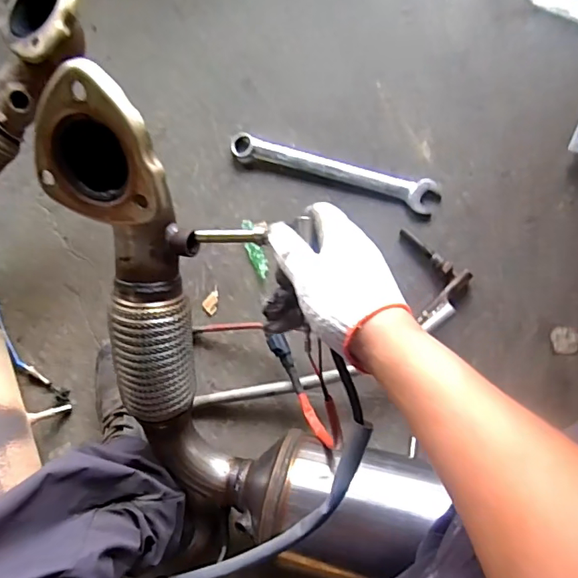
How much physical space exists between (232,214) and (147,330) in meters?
0.270

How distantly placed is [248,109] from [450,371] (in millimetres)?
500

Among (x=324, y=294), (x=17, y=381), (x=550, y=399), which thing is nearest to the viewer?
(x=324, y=294)

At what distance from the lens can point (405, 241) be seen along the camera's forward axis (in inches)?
25.28

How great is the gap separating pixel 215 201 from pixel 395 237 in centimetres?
24.5

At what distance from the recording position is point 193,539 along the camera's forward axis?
0.611 m

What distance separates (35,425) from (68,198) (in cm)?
42.0

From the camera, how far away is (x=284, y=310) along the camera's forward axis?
431mm

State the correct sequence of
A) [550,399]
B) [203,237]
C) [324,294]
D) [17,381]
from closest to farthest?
1. [324,294]
2. [203,237]
3. [550,399]
4. [17,381]

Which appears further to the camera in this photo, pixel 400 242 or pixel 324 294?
pixel 400 242

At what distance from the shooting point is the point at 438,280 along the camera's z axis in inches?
25.02

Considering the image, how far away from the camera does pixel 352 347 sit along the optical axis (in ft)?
1.207

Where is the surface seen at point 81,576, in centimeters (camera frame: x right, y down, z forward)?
(-16.7, 23.3, 39.3)

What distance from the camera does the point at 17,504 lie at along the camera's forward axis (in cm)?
39.9

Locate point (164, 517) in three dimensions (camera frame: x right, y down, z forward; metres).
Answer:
(-0.136, 0.253, 0.539)

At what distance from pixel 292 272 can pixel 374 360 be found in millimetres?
93

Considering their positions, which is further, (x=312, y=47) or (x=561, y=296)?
(x=312, y=47)

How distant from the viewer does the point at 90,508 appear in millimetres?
490

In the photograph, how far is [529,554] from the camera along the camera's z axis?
0.263 meters

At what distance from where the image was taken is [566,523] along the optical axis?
0.843 feet

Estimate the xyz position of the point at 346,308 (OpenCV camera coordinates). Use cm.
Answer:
(4.2, 1.6, 36.5)

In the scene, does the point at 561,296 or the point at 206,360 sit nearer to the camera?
the point at 561,296

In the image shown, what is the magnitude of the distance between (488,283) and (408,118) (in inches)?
9.17
